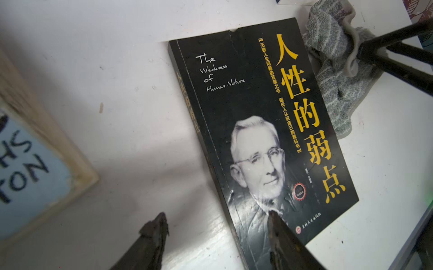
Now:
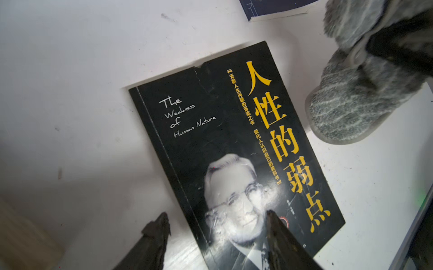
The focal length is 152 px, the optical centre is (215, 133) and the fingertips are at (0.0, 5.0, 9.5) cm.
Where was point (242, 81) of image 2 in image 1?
[271, 51]
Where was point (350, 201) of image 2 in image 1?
[362, 187]
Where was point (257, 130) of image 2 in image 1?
[282, 99]
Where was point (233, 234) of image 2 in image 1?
[254, 190]
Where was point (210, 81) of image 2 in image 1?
[242, 46]
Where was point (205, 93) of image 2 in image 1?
[237, 56]
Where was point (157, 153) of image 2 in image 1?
[191, 103]
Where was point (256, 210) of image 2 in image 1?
[276, 173]
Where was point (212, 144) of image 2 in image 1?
[240, 104]
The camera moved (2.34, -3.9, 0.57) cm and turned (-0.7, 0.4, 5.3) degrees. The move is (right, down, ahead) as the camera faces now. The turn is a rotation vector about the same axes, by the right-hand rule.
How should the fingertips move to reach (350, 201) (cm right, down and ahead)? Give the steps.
Same point in image 1: (362, 187)
Lens distortion: small
Without the rotation = (362, 187) rotated by (0.7, -0.4, -5.3) degrees = (364, 171)
Shift in y = 171 - 201 = -30 px
Pixels from centre = 171 - 133 = 38 px
Depth = (focal length * move down - pixels from centre * move ahead) / shift = (152 * (-3.9) - 38 * 0.57) / (-30) = (-592.8 - 21.66) / (-30) = -614.46 / (-30) = 20.5 cm
Right of the camera: about 18.2 cm
Down from the camera: about 8.7 cm
Offset = (right, down, depth) - fingertips = (18.2, 8.7, 20.5) - (0.0, 5.0, 9.5) = (18.2, 3.7, 11.0) cm
Would the fingertips close on that exact spot? no
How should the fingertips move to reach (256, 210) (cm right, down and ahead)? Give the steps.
Same point in image 1: (276, 173)
Lens distortion: small
Without the rotation = (276, 173) rotated by (0.7, -0.4, -5.3) degrees = (278, 165)
Shift in y = 165 - 210 = -45 px
Pixels from centre = 165 - 133 = 32 px
Depth = (focal length * move down - pixels from centre * move ahead) / shift = (152 * (-3.9) - 32 * 0.57) / (-45) = (-592.8 - 18.24) / (-45) = -611.04 / (-45) = 13.6 cm
Right of the camera: about 3.6 cm
Down from the camera: about 6.5 cm
Offset = (right, down, depth) - fingertips = (3.6, 6.5, 13.6) - (0.0, 5.0, 9.5) = (3.6, 1.5, 4.1) cm
Would the fingertips close on that exact spot? no
